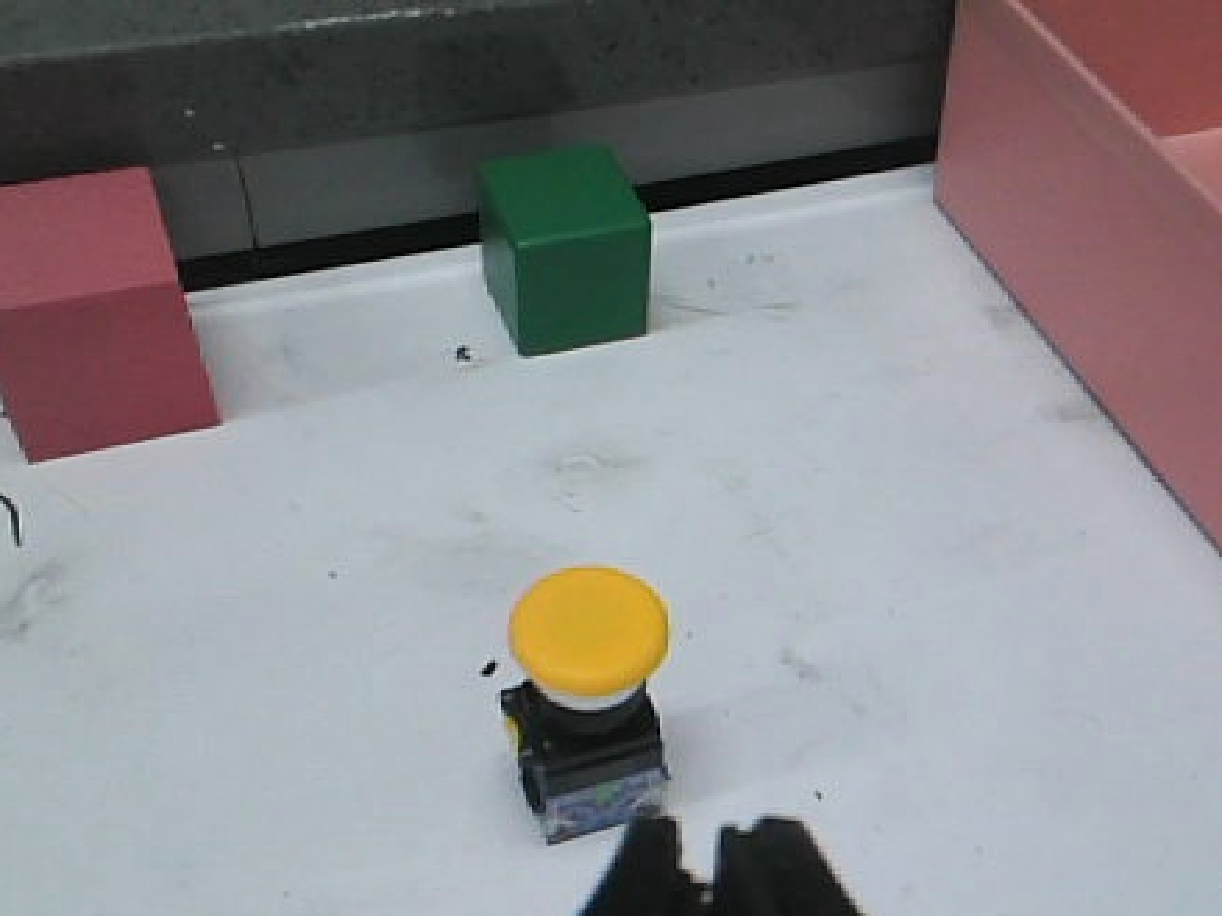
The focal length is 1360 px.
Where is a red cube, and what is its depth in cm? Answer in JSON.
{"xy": [70, 299], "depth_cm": 39.1}
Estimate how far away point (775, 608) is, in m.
0.421
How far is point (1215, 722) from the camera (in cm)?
40.7
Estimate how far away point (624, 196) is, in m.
0.465
